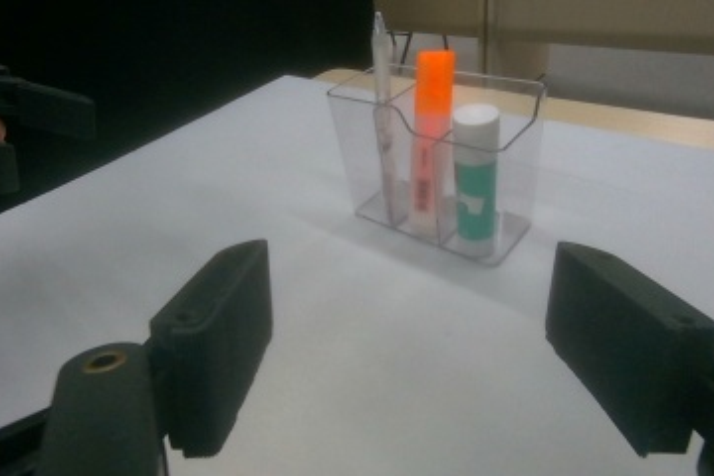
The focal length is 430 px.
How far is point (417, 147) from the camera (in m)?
0.26
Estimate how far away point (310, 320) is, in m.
0.27
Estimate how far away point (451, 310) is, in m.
0.26
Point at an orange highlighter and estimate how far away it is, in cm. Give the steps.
Pixel: (437, 62)
Opposite edges: (426, 236), (436, 52)
Size in pixels = √((436 − 426)² + (236 − 52)²) = 184 px
Actual size ≈ 12.0 cm
Depth = focal length × actual size / size in pixels = 430 × 12.0 / 184 = 28.0 cm
